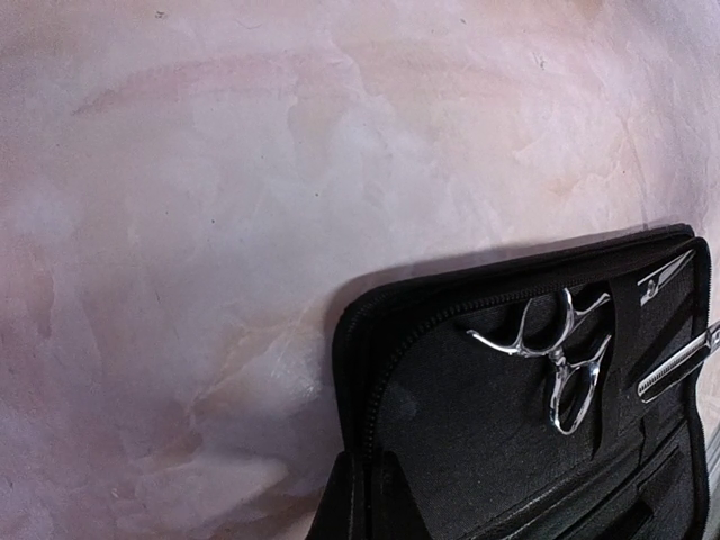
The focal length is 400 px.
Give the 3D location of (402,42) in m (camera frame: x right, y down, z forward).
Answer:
(0.012, -0.065, 0.100)

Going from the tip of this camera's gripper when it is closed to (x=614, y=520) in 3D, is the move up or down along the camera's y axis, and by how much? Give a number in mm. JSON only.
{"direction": "down", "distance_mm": 92}

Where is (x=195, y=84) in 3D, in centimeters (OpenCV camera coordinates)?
(-3.8, -4.3, 7.9)

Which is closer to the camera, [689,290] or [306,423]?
[306,423]

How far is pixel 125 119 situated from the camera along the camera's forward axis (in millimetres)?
73

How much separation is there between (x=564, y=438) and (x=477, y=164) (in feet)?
0.356

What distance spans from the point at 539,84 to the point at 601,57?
59 millimetres

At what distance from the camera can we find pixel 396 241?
10.1cm

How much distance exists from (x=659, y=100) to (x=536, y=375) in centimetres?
18.0

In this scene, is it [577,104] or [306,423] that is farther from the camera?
[577,104]

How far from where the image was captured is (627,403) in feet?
0.490

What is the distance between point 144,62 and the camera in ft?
0.241

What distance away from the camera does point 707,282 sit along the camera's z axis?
172 mm

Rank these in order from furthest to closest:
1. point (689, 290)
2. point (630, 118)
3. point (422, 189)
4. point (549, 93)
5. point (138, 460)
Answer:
point (689, 290) → point (630, 118) → point (549, 93) → point (422, 189) → point (138, 460)

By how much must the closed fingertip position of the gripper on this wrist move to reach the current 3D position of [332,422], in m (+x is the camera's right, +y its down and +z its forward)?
(-0.009, -0.012, 0.002)

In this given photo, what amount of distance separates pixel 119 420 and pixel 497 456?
4.42 inches

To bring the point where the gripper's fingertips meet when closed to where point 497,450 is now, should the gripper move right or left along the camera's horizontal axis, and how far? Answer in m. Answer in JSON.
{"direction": "right", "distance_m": 0.044}

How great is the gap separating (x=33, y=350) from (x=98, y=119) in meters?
0.053

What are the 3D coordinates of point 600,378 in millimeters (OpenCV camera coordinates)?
(97, 43, 137)

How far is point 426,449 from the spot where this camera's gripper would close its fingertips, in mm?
20

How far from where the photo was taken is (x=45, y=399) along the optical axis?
2.65 inches

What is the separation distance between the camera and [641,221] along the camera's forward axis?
0.506 feet

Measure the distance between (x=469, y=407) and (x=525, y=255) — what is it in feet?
0.167

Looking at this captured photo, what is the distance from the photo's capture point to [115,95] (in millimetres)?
71

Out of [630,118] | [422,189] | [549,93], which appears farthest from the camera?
[630,118]

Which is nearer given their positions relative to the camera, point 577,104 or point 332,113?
point 332,113

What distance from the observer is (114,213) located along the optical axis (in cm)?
7.4
